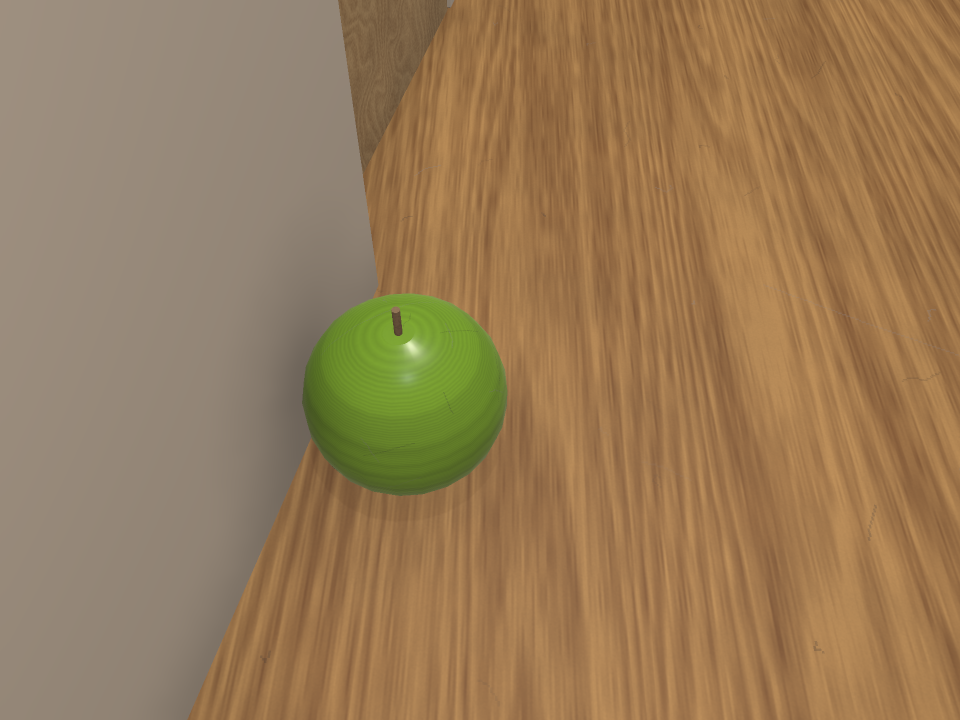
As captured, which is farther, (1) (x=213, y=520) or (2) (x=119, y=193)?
(1) (x=213, y=520)

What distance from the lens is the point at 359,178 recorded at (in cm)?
29.8

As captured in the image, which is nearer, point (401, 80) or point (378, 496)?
point (378, 496)

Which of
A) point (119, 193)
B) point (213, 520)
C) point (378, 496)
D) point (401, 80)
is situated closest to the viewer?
point (119, 193)

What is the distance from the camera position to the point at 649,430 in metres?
0.300

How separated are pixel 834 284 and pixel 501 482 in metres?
0.165

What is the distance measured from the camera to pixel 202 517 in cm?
22.5

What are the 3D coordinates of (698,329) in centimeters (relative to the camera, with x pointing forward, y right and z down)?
(32.9, 8.5, -1.2)

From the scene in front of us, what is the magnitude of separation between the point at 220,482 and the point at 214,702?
0.065 metres

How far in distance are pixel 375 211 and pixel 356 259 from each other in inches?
2.69

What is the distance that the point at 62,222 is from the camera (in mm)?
148

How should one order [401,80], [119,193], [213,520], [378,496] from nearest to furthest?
[119,193] → [213,520] → [378,496] → [401,80]

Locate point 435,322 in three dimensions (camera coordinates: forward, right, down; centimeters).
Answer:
(25.4, -1.3, -1.1)

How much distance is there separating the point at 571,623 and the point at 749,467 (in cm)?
8.5

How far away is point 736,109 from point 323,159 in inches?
9.62

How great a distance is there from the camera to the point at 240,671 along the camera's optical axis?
0.811ft

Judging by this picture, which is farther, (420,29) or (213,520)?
(420,29)

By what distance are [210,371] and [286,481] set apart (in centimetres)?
7.8

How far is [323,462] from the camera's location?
292 millimetres

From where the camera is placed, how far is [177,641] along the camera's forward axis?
22.4 centimetres

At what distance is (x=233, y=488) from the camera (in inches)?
9.48

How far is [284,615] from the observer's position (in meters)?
0.258

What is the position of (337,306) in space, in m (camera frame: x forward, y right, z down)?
(0.300, -0.051, -0.019)
